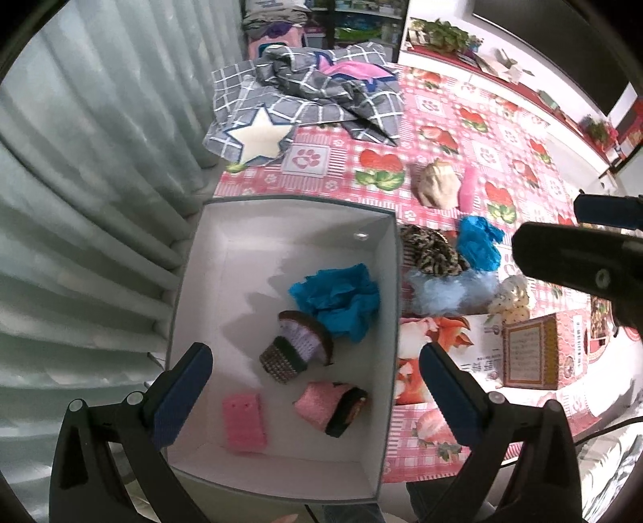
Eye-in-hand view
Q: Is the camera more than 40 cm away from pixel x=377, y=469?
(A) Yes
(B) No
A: (B) No
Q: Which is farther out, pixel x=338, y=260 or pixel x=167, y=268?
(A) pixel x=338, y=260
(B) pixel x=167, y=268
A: (B) pixel x=167, y=268
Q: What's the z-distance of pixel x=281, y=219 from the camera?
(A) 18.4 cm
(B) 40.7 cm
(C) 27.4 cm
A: (C) 27.4 cm
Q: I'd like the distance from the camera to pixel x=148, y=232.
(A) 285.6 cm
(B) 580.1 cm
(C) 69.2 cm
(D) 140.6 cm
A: (C) 69.2 cm
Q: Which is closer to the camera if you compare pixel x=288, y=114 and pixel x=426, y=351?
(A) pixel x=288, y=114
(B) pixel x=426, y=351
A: (B) pixel x=426, y=351
